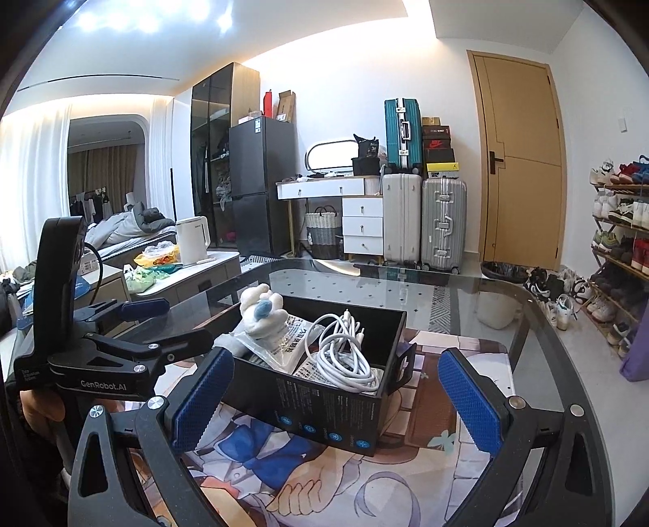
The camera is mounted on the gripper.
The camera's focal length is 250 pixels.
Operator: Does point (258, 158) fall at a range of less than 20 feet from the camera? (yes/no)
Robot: yes
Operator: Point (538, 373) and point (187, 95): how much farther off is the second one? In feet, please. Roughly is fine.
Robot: Around 6 feet deeper.
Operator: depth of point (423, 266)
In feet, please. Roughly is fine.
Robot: Estimated at 6 feet.
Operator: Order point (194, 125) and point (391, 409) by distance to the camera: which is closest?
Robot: The closer one is point (391, 409).
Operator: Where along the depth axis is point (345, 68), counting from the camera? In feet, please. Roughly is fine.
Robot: About 6 feet from the camera.
